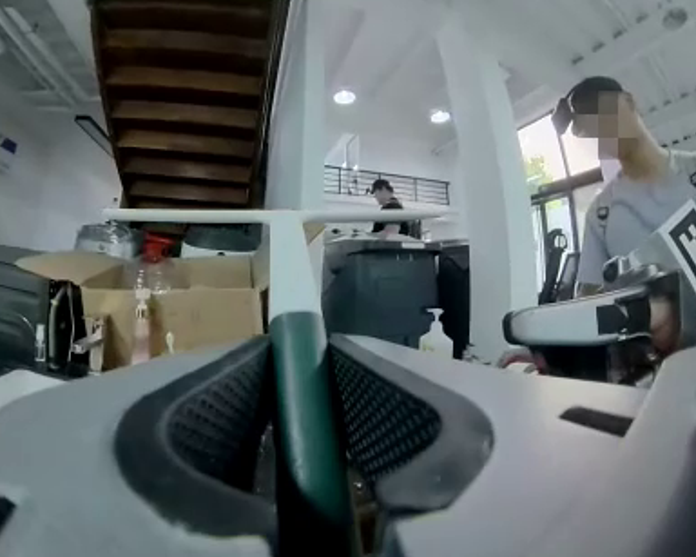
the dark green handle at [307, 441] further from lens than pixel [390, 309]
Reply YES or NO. NO
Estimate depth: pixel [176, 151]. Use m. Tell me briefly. The camera sees pixel [176, 151] at a depth of 1.755 m.
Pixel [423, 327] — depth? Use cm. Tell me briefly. Looking through the camera, pixel [423, 327] is about 136.3 cm away.
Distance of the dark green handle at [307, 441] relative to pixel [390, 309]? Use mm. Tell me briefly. The real-world distance between pixel [390, 309] and the dark green handle at [307, 441] is approximately 1217 mm.
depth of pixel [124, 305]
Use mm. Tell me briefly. From the lens, pixel [124, 305] is about 614 mm away.
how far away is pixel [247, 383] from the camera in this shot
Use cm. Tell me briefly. In camera coordinates, pixel [247, 383] has a depth of 9.3 cm.
